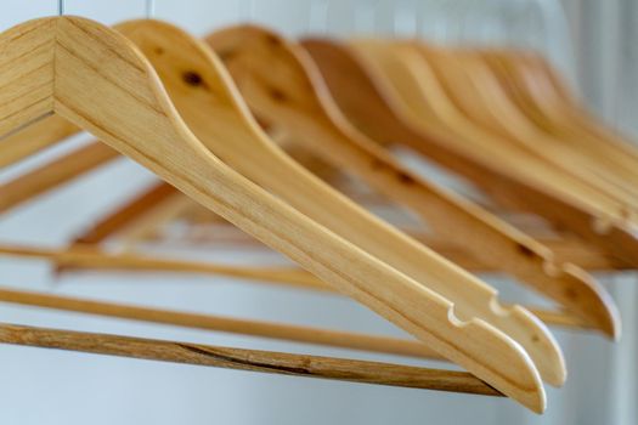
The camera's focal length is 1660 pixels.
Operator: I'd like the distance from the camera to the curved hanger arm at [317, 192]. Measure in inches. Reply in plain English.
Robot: The camera is separated from the curved hanger arm at [317, 192] by 25.6 in.
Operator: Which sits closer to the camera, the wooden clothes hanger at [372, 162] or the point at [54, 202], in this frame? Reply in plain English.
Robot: Comparing the wooden clothes hanger at [372, 162] and the point at [54, 202], the smaller distance from the camera belongs to the wooden clothes hanger at [372, 162].
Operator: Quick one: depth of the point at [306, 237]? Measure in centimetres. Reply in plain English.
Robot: The estimated depth of the point at [306, 237] from the camera is 54.4 cm.
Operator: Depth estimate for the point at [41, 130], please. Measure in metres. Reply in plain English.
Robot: Seen from the camera, the point at [41, 130] lies at a depth of 0.676 m.
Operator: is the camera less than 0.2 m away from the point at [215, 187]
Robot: No
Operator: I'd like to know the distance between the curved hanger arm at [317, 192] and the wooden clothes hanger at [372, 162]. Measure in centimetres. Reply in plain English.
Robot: The distance separating the curved hanger arm at [317, 192] and the wooden clothes hanger at [372, 162] is roughly 9.1 cm.
